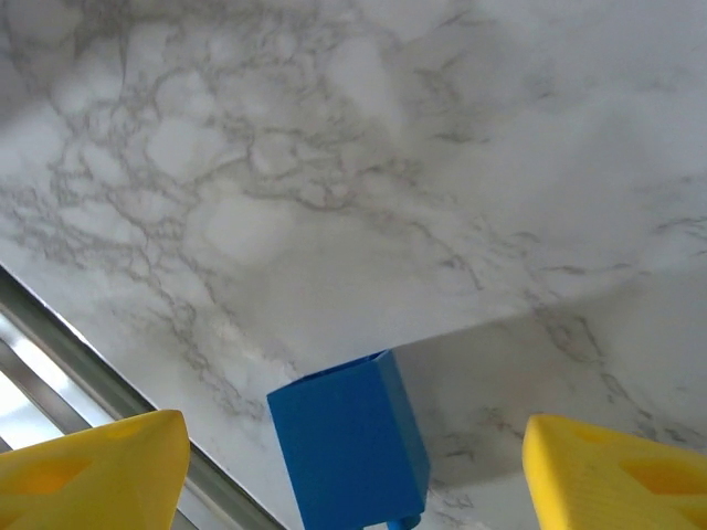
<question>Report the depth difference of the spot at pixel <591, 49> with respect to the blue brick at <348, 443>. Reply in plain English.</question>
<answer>How much farther the spot at pixel <591, 49> is than the blue brick at <348, 443> from the camera: 1.1in.</answer>
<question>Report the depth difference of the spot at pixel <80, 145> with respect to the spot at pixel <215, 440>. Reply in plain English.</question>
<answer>How much farther the spot at pixel <80, 145> is than the spot at pixel <215, 440> from the camera: 0.9in.</answer>
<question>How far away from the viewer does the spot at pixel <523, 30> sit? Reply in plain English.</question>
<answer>The range from the camera to the spot at pixel <523, 30> is 5.5in.</answer>
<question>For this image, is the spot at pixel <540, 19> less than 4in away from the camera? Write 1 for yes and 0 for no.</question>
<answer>0</answer>
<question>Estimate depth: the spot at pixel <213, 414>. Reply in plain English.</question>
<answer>The spot at pixel <213, 414> has a depth from the camera of 6.0in.</answer>
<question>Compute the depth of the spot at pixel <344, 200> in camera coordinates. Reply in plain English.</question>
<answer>Looking through the camera, the spot at pixel <344, 200> is about 5.8in away.</answer>
